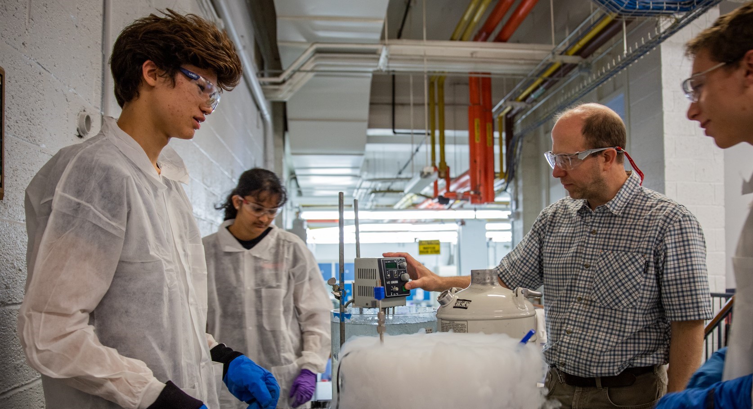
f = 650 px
The actual length of the man's safety glasses located at x=571, y=158 is close to 0.5 feet.
